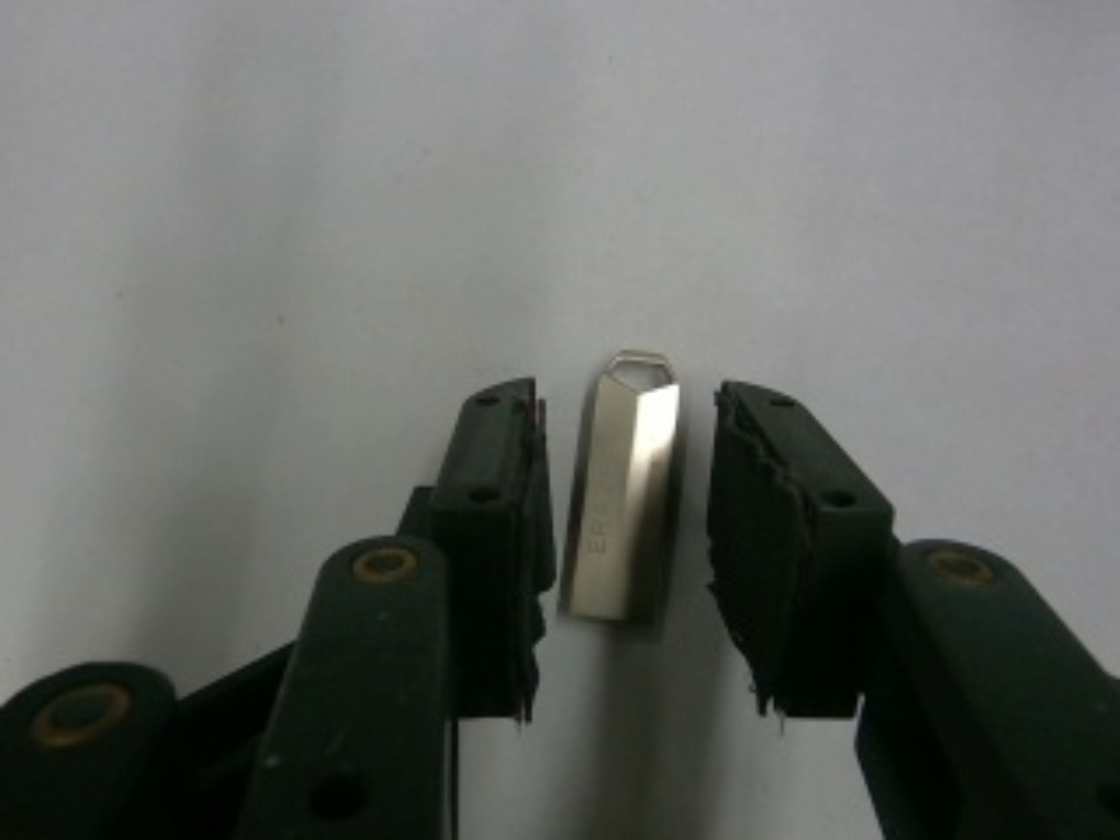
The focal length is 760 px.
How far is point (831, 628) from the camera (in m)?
0.073
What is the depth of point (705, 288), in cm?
11.6
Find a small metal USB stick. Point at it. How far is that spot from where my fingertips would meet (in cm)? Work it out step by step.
Where the fingertips would meet: at (621, 471), depth ≈ 11.4 cm
Small metal USB stick: at (621, 491), depth ≈ 10.9 cm
Forward = object depth - fingertip depth = 10.9 - 11.4 = -0.5 cm
Right of the fingertips ≈ 0.0 cm
Down from the fingertips ≈ 0.3 cm
Straight-line distance = √(forward² + right² + down²) = √((-0.5)² + 0.0² + 0.3²) = 0.6 cm
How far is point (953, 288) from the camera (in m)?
0.114
